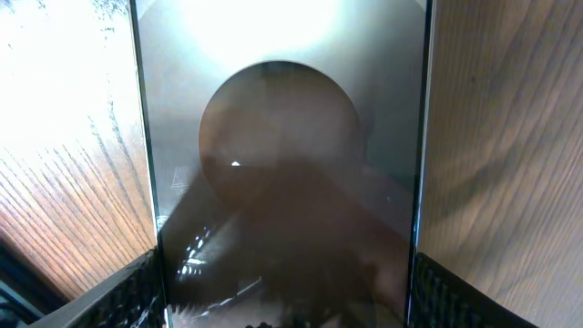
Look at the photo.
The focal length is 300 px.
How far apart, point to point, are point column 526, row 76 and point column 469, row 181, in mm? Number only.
90
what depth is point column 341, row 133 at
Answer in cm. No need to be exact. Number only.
8
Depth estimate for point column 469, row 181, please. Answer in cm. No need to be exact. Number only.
25
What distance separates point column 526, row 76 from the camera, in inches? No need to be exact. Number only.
8
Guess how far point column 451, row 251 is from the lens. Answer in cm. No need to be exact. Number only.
30
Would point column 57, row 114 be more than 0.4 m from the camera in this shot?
no
